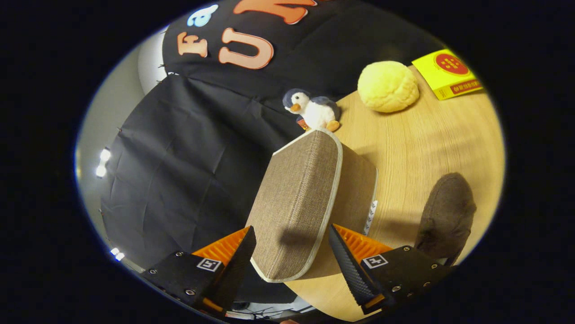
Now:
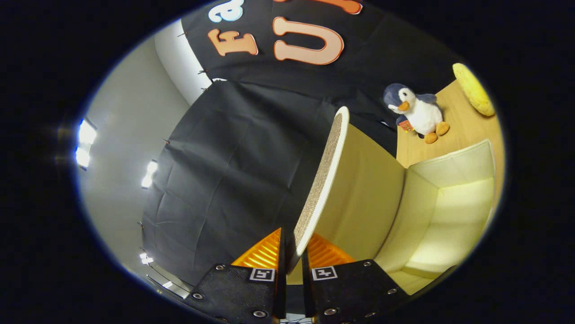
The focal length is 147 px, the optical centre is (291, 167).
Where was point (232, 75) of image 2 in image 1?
[184, 71]
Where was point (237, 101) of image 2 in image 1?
[183, 95]
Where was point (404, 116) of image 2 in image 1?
[301, 116]
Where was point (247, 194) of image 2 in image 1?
[180, 178]
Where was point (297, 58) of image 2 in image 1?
[235, 63]
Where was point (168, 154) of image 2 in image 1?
[120, 141]
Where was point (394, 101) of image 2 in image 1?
[287, 103]
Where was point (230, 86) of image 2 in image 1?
[180, 81]
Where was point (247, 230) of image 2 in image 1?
[180, 211]
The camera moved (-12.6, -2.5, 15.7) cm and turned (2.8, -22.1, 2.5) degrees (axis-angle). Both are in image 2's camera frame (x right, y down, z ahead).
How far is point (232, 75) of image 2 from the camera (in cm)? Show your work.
Match in image 1: (184, 71)
Lens distortion: too large to triangulate
Estimated depth ~ 88.9 cm
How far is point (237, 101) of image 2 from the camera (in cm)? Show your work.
Match in image 1: (183, 95)
Lens distortion: too large to triangulate
Estimated depth ~ 95.5 cm
